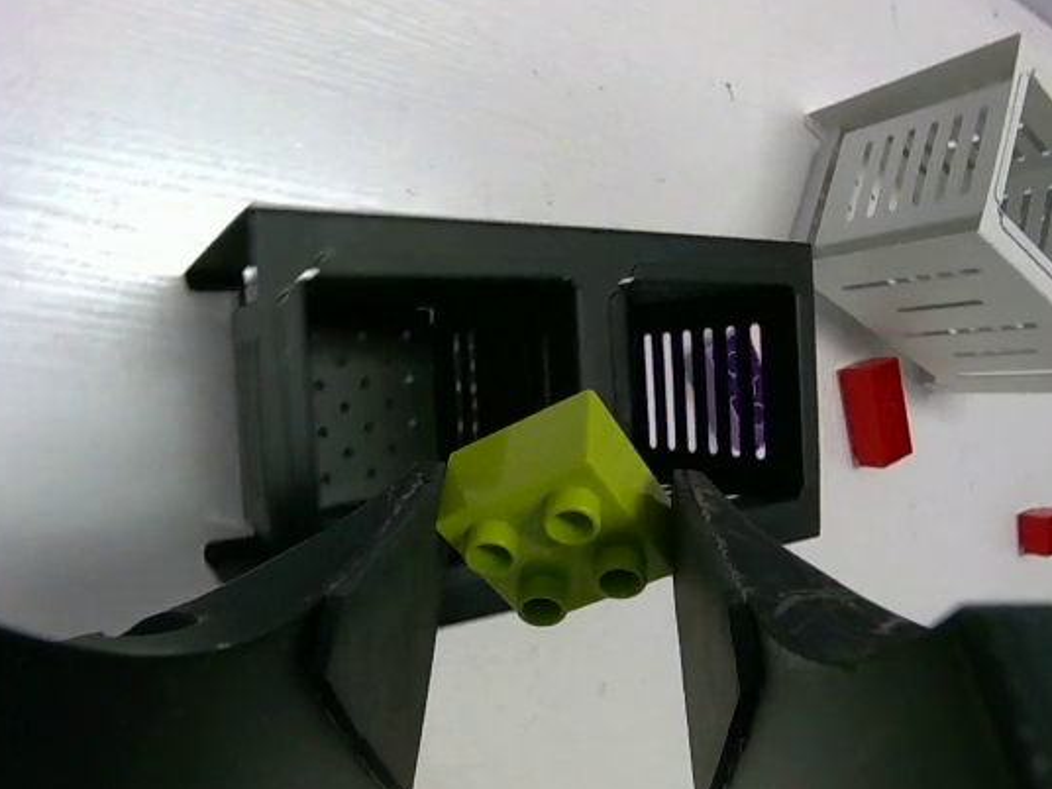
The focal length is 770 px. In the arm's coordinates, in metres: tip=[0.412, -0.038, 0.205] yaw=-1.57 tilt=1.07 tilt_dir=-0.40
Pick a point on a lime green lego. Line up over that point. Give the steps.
Lime green lego: pixel (556, 507)
Going straight down, the gripper lands at: (560, 484)
Gap right in the picture ~ -0.011 m
Gap up in the picture ~ -0.003 m
Picture right, in the arm's axes = (cos(yaw), sin(yaw)) = (cos(-1.57), sin(-1.57)) = (0.001, -1.000)
Picture up, in the arm's axes = (-sin(yaw), cos(yaw)) = (1.000, 0.001)
Move = gap right * picture right + gap up * picture up = -0.011 * (0.001, -1.000) + (-0.003) * (1.000, 0.001) = (-0.003, 0.011) m
New position = tip + move = (0.412, -0.038) + (-0.003, 0.011) = (0.409, -0.027) m
Distance to move = sqrt((-0.003)**2 + 0.011**2) = 0.011 m
Lined up to begin with (within 0.02 m)? 0.011 < 0.02, so yes
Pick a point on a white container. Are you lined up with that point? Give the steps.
White container: pixel (976, 214)
Going straight down, the gripper lands at: (560, 484)
Gap right in the picture ~ 0.254 m
Gap up in the picture ~ 0.109 m
Picture right, in the arm's axes = (cos(yaw), sin(yaw)) = (cos(-1.57), sin(-1.57)) = (0.001, -1.000)
Picture up, in the arm's axes = (-sin(yaw), cos(yaw)) = (1.000, 0.001)
Move = gap right * picture right + gap up * picture up = 0.254 * (0.001, -1.000) + 0.109 * (1.000, 0.001) = (0.109, -0.254) m
New position = tip + move = (0.412, -0.038) + (0.109, -0.254) = (0.521, -0.292) m
Distance to move = sqrt(0.109**2 + (-0.254)**2) = 0.276 m
Lined up (within 0.02 m)? 0.276 >= 0.02, so no
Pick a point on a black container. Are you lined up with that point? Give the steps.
Black container: pixel (526, 373)
Going straight down, the gripper lands at: (560, 484)
Gap right in the picture ~ 0.044 m (as if seen from straight overhead; perspective puts the point's pixel left of the landing spot)
Gap up in the picture ~ 0.030 m
Picture right, in the arm's axes = (cos(yaw), sin(yaw)) = (cos(-1.57), sin(-1.57)) = (0.001, -1.000)
Picture up, in the arm's axes = (-sin(yaw), cos(yaw)) = (1.000, 0.001)
Move = gap right * picture right + gap up * picture up = 0.044 * (0.001, -1.000) + 0.030 * (1.000, 0.001) = (0.030, -0.044) m
New position = tip + move = (0.412, -0.038) + (0.030, -0.044) = (0.442, -0.082) m
Distance to move = sqrt(0.030**2 + (-0.044)**2) = 0.053 m
Lined up (within 0.02 m)? 0.053 >= 0.02, so no
